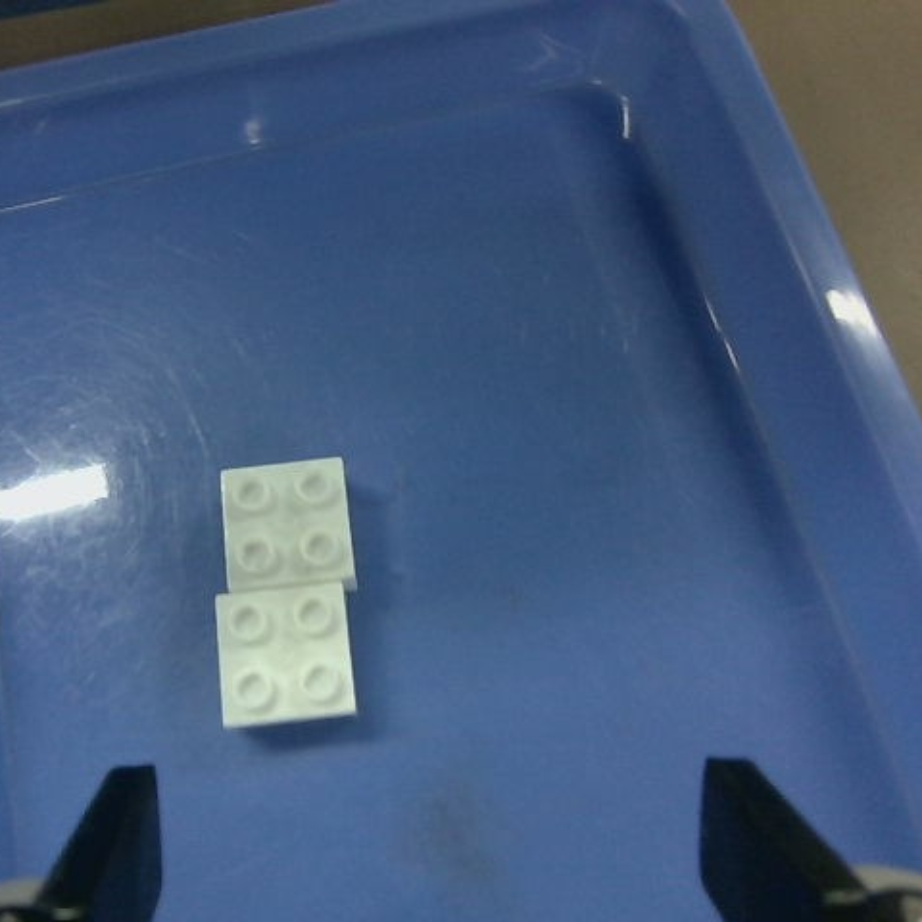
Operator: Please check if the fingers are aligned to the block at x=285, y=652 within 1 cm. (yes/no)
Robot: no
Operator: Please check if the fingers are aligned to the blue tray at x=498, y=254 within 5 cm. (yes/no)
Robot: no
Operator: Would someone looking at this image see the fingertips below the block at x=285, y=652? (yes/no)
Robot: Yes.
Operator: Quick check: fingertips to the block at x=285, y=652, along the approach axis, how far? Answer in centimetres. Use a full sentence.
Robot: Only counting the approach direction, the block at x=285, y=652 is forward of the fingertip plane by 6.0 cm.
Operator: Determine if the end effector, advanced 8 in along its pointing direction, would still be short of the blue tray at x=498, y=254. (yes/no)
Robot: no
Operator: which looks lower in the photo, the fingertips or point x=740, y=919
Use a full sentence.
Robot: Point x=740, y=919 is lower in the photo.
